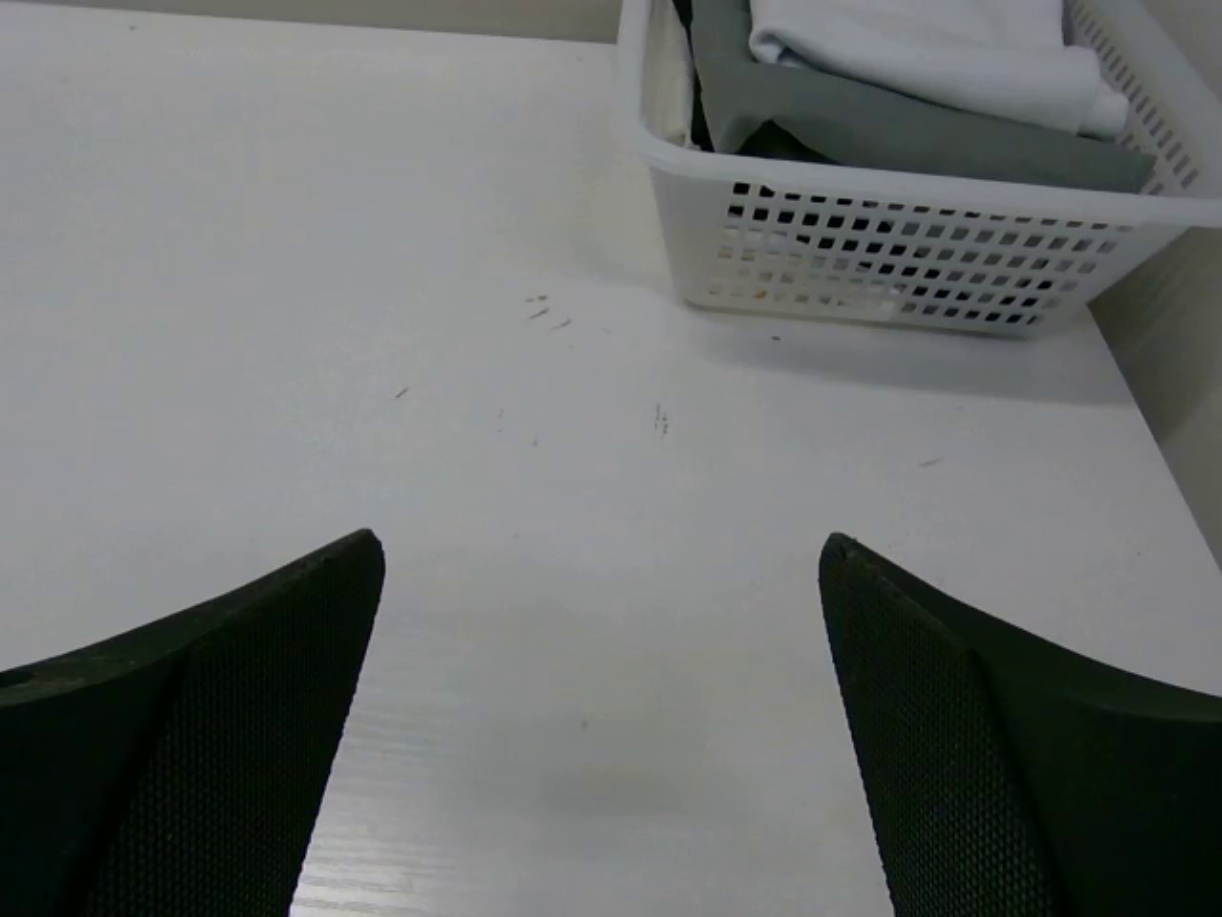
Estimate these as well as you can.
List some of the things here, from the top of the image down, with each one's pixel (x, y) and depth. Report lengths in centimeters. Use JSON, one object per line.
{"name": "folded white cloth", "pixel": [1011, 60], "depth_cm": 31.2}
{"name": "folded white cloth", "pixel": [673, 85], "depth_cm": 35.4}
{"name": "folded dark gray cloth", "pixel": [749, 106], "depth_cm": 29.8}
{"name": "white plastic basket", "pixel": [804, 239], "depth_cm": 31.8}

